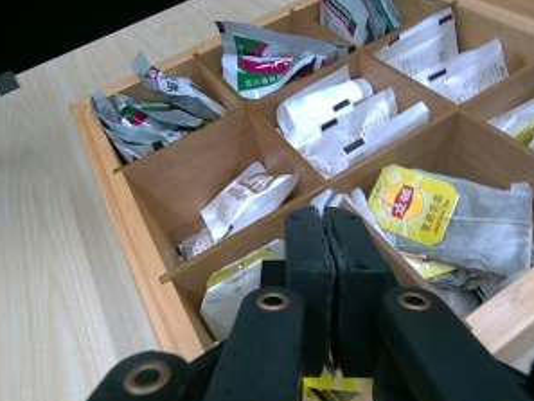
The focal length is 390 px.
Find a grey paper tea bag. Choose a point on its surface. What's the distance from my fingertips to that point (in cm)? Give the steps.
Where the fingertips would meet: at (316, 234), depth ≈ 11.2 cm
Grey paper tea bag: at (466, 232), depth ≈ 15.0 cm
Forward = object depth - fingertip depth = 15.0 - 11.2 = 3.8 cm
Right of the fingertips ≈ 6.1 cm
Down from the fingertips ≈ 0.2 cm
Total distance = √(forward² + right² + down²) = √(3.8² + 6.1² + 0.2²) = 7.2 cm
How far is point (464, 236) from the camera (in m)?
0.150
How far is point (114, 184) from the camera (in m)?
0.177
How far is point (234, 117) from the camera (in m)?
0.193
